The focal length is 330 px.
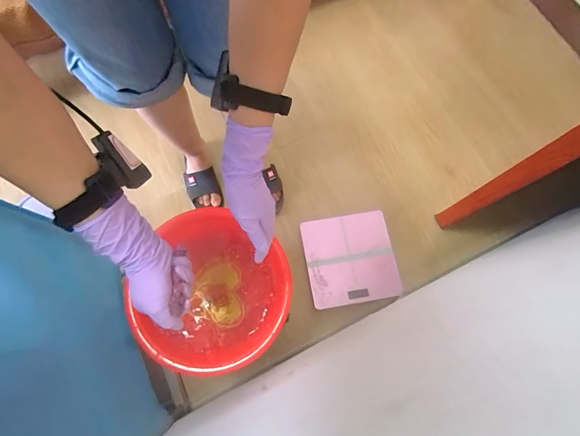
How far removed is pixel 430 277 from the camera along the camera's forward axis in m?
0.975

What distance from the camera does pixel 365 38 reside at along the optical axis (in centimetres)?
125.9

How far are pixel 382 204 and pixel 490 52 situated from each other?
28.64 inches

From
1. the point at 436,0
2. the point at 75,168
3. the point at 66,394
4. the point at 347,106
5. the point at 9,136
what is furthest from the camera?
the point at 436,0

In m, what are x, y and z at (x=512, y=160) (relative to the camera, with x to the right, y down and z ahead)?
(0.733, -0.189, 1.091)

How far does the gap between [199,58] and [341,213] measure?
0.612 metres

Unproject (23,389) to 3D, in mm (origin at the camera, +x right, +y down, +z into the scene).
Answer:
(-334, 214, 413)

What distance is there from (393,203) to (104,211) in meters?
0.892

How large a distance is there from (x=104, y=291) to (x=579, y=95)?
1.621 m

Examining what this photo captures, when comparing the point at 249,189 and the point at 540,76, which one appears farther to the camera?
the point at 540,76

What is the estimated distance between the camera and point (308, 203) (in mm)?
1028

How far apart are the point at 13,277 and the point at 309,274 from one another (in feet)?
2.239

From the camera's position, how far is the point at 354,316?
936 mm

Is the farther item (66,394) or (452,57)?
(452,57)

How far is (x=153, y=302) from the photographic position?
38.3 cm

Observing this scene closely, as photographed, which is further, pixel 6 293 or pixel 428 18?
pixel 428 18

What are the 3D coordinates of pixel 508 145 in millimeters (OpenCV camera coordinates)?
(752, -250, 1138)

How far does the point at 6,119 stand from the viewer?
273 millimetres

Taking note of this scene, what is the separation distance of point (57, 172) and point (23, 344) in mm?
286

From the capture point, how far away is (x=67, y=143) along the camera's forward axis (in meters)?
0.317

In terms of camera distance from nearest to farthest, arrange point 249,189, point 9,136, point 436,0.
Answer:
point 9,136
point 249,189
point 436,0

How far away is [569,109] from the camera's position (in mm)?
1175

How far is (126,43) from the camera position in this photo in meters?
0.521
